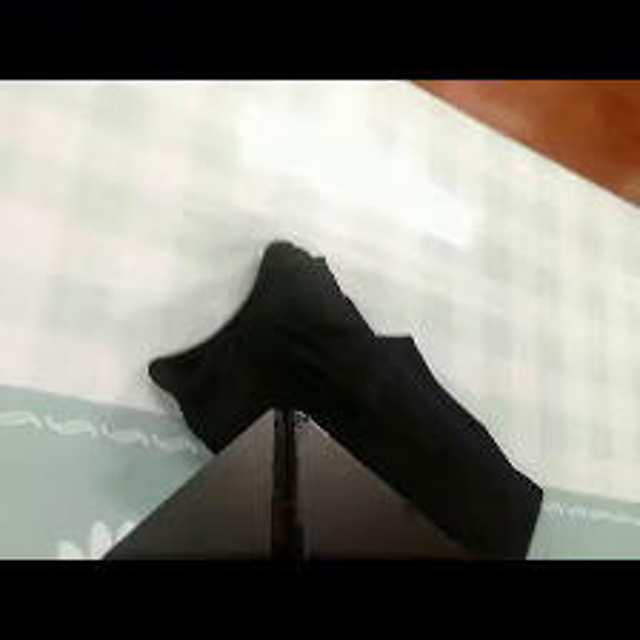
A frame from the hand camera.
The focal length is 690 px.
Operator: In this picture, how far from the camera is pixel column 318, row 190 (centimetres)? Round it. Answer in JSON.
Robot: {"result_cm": 58}
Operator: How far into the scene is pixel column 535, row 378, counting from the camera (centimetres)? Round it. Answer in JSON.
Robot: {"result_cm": 66}
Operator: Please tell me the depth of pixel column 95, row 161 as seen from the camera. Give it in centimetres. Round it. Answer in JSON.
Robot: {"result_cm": 48}
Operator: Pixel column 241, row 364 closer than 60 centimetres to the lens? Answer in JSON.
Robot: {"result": true}
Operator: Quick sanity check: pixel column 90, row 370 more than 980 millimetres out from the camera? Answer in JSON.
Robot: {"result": false}
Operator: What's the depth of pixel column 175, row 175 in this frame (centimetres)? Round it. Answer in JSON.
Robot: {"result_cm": 51}
